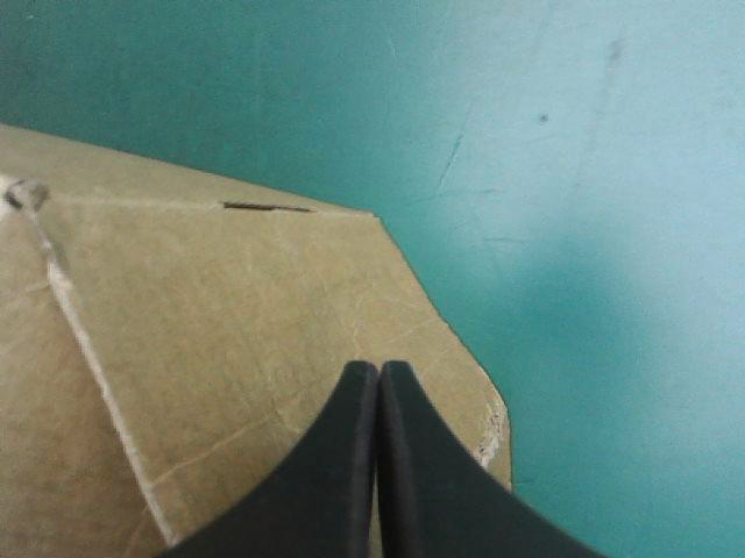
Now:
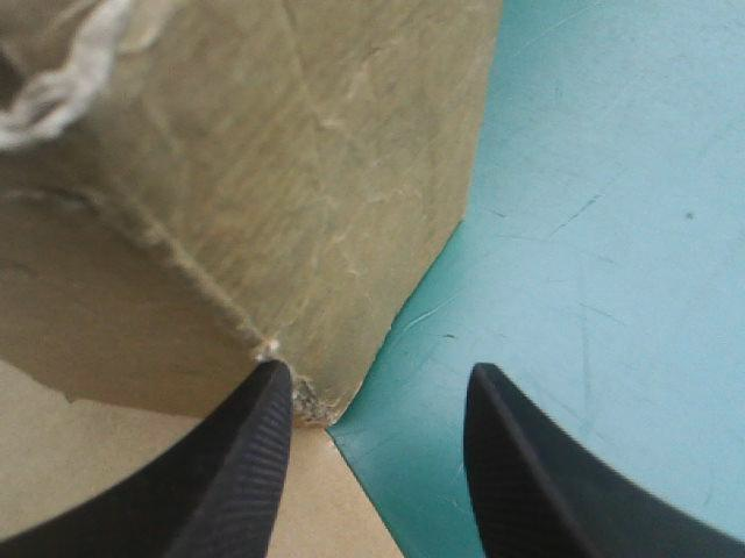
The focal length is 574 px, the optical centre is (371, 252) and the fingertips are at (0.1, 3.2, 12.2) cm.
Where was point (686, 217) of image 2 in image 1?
[542, 121]
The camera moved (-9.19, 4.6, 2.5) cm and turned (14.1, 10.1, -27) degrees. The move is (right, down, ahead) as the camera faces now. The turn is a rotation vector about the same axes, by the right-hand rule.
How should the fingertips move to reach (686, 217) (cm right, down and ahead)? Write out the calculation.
Same point in image 1: (542, 121)
Lens distortion: small
Without the rotation = (542, 121) rotated by (-14.1, -10.1, 27) degrees = (445, 326)
Parallax in x = 445 - 686 = -241 px
Pixels from centre = 445 - 371 = 74 px
Depth = (focal length · move right - pixels from centre · move ahead) / parallax = (574 · (-9.19) - 74 · 2.5) / (-241) = (-5275.06 - 185) / (-241) = -5460.06 / (-241) = 22.7 cm
Right of the camera ≈ 12.3 cm
Down from the camera ≈ -1.3 cm
Offset = (right, down, depth) - fingertips = (12.3, -1.3, 22.7) - (0.1, 3.2, 12.2) = (12.2, -4.5, 10.5) cm
Between the fingers? no
